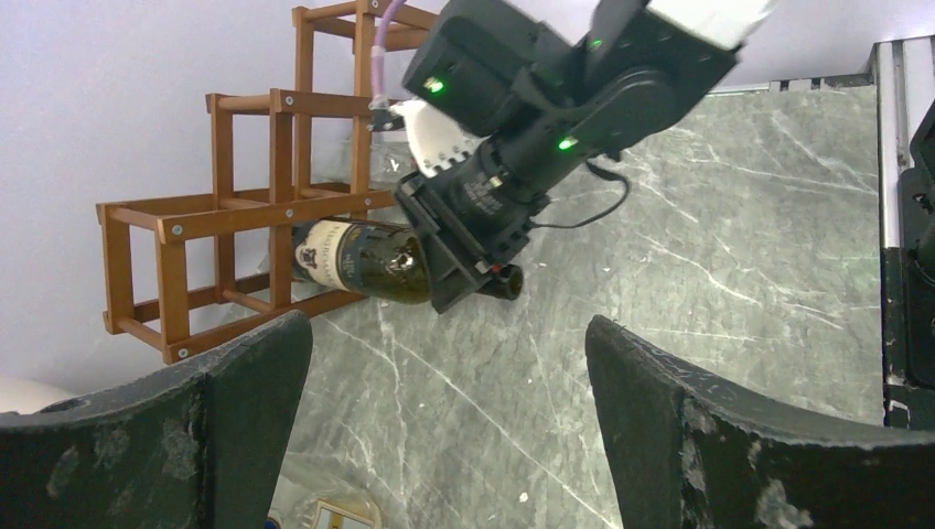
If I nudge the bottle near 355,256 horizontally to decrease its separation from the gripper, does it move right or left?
right
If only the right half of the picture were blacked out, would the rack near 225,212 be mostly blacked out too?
no
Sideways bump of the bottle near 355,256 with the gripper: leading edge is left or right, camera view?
left
